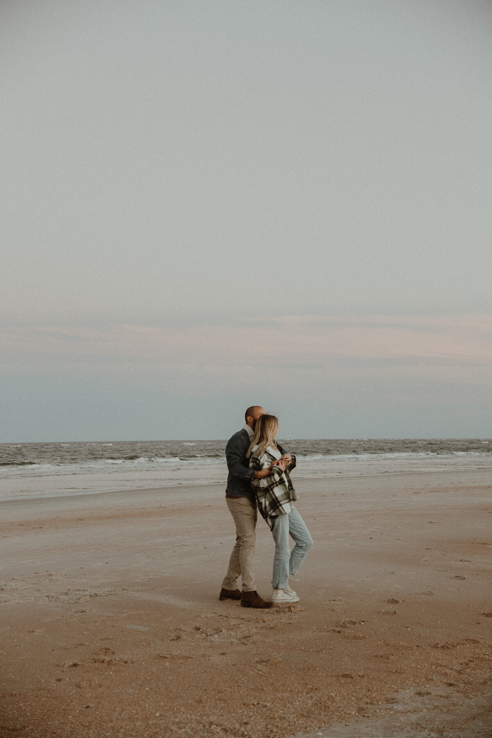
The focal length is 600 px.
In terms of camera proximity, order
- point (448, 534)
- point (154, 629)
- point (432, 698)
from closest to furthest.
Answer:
point (432, 698) < point (154, 629) < point (448, 534)

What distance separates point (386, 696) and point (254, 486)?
2354mm

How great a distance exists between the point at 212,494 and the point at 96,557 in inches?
363

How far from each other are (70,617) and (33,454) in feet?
162

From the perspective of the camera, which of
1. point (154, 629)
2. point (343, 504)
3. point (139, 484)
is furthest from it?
point (139, 484)

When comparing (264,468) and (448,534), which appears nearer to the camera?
(264,468)

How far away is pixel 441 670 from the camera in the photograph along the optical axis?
13.7ft

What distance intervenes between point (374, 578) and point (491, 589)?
1263 mm

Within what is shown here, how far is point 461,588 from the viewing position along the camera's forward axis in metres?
6.43

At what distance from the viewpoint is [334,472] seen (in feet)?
92.0

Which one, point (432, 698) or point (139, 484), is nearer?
point (432, 698)

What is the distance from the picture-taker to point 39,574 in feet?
24.5

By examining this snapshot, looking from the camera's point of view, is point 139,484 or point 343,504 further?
point 139,484

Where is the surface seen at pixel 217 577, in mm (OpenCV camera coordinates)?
(-344, 2512, 7207)

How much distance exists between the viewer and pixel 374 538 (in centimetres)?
958

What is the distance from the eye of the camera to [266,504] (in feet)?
19.1

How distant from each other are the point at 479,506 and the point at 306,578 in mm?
7740

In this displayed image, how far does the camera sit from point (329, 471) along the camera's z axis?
94.1 feet

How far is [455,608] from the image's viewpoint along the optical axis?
5695 mm

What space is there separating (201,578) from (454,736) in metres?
4.24

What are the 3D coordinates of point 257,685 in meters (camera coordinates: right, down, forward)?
(0.08, 2.12, 3.99)

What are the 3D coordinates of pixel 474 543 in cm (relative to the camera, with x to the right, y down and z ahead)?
(345, 263, 902)

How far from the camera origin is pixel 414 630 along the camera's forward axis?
507cm
